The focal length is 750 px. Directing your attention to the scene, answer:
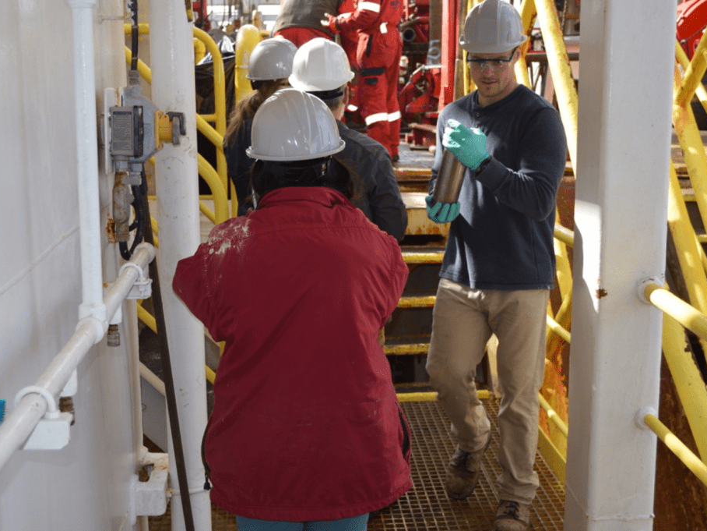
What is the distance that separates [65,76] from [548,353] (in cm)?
288

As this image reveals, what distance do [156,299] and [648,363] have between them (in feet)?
5.13

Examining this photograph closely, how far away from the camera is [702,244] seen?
4.87m

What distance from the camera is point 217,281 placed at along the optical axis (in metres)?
1.65

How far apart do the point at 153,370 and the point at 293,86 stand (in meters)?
1.70

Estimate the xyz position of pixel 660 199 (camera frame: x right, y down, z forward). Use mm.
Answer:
(954, -206, 2327)

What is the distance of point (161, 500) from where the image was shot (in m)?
2.54

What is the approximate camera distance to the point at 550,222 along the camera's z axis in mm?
2961

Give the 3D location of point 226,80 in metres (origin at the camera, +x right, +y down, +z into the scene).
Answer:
(-0.99, -1.44, 5.85)

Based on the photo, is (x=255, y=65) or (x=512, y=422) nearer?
(x=512, y=422)

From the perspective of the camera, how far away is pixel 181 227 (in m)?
2.47

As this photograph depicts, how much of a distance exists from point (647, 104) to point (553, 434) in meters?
1.93

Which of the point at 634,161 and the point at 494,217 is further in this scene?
the point at 494,217

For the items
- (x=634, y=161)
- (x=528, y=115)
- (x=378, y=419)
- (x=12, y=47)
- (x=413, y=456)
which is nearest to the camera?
(x=12, y=47)

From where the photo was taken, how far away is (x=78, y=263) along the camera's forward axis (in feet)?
6.09

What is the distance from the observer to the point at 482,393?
4076mm

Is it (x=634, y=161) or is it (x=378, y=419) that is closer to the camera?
(x=378, y=419)

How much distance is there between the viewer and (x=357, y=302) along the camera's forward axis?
1635 millimetres

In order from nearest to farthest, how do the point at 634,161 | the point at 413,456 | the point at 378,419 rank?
1. the point at 378,419
2. the point at 634,161
3. the point at 413,456

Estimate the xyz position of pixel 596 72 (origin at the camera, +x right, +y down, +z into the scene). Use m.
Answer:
(0.77, -0.61, 2.36)

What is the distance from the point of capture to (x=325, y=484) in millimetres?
1663

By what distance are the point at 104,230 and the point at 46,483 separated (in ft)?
2.55

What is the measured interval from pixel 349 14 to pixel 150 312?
318cm
